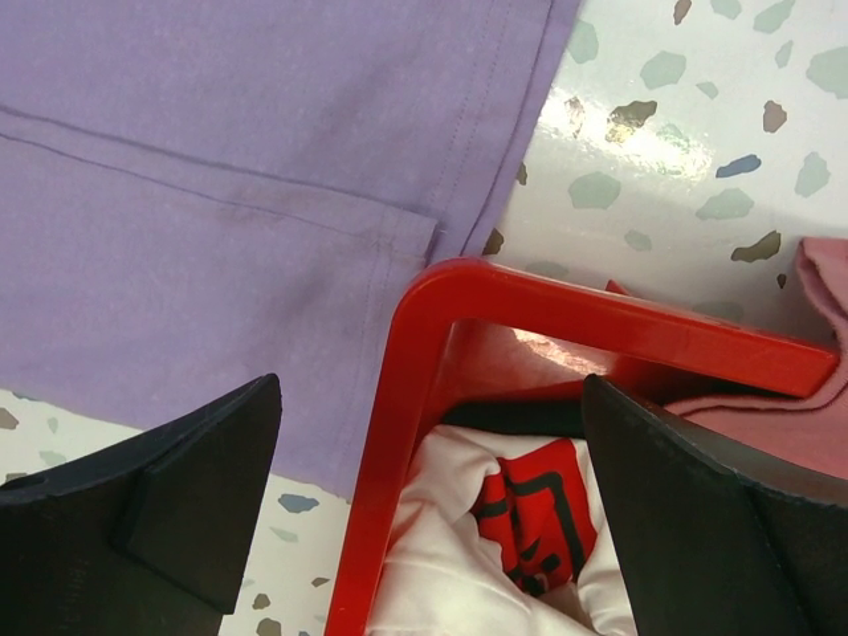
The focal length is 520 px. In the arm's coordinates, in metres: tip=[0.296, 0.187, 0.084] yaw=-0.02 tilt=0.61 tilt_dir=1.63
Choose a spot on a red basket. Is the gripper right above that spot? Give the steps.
Red basket: pixel (424, 345)
Where the gripper would land: (429, 388)
Offset right in the picture ≈ -0.001 m
Offset up in the picture ≈ 0.015 m
Picture right, in the arm's axes = (cos(yaw), sin(yaw)) = (cos(-0.02), sin(-0.02)) = (1.000, -0.020)
Picture up, in the arm's axes = (-sin(yaw), cos(yaw)) = (0.020, 1.000)
Move = offset right × picture right + offset up × picture up = -0.001 × (1.000, -0.020) + 0.015 × (0.020, 1.000) = (-0.001, 0.015) m
Target = tip + move = (0.296, 0.187) + (-0.001, 0.015) = (0.295, 0.202) m
Distance to move = √((-0.001)² + 0.015²) = 0.015 m
Lined up (within 0.02 m)? 0.015 < 0.02, so yes
